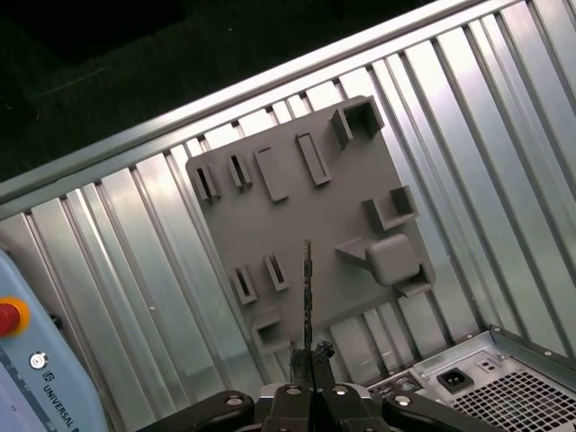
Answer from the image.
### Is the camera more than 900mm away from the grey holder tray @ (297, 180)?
no

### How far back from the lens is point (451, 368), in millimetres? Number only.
366

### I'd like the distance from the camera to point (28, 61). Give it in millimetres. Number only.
1171

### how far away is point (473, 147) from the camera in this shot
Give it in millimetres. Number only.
391

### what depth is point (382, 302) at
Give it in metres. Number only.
0.381

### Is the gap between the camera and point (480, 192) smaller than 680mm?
yes

